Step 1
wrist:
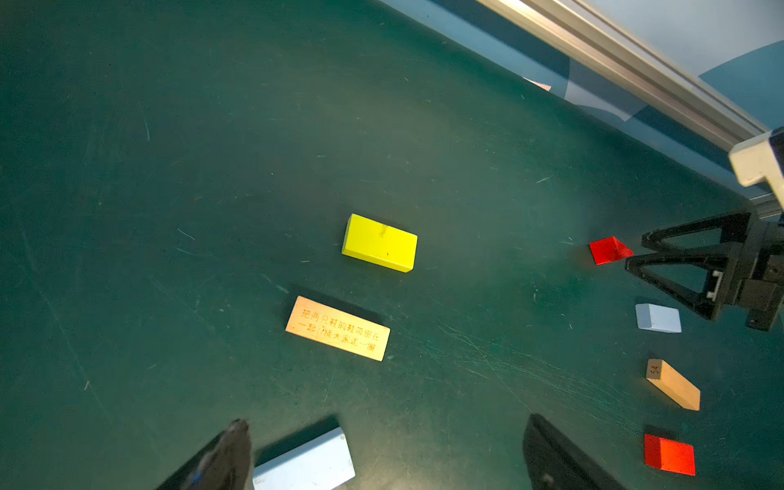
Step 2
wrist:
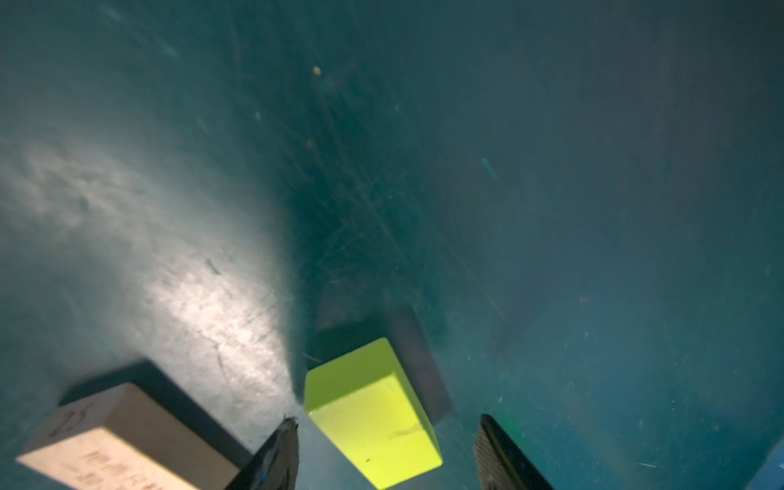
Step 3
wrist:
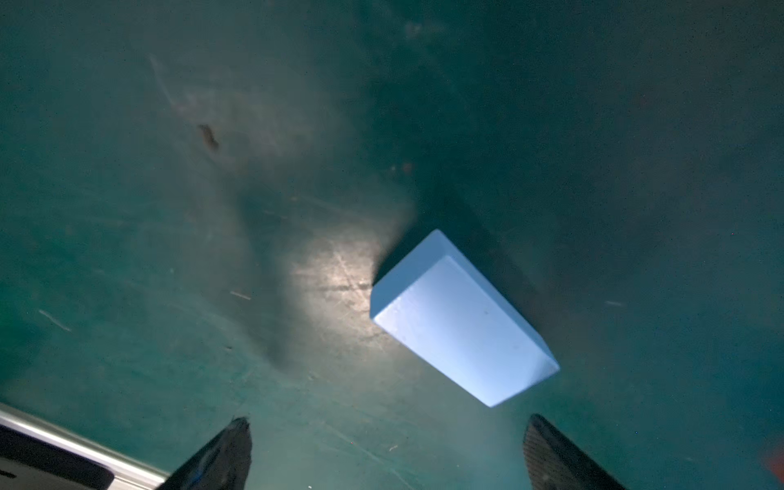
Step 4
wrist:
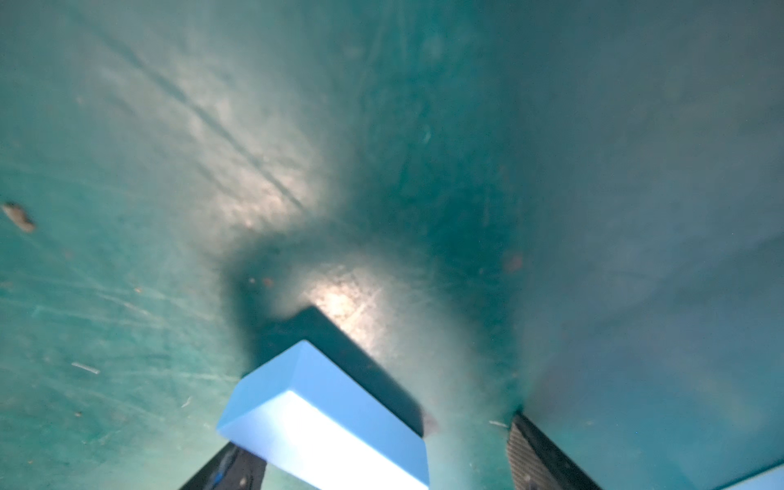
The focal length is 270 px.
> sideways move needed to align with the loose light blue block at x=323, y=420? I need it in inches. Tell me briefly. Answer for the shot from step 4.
0.6 inches left or so.
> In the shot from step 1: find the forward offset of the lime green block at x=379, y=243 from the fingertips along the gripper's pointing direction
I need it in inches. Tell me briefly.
5.4 inches ahead.
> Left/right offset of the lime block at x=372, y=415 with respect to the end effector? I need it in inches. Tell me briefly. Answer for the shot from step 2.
0.2 inches left, more or less.
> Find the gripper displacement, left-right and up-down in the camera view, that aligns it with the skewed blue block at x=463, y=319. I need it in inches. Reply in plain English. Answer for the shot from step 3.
Needs 0.8 inches right and 1.4 inches up to point at the skewed blue block at x=463, y=319.
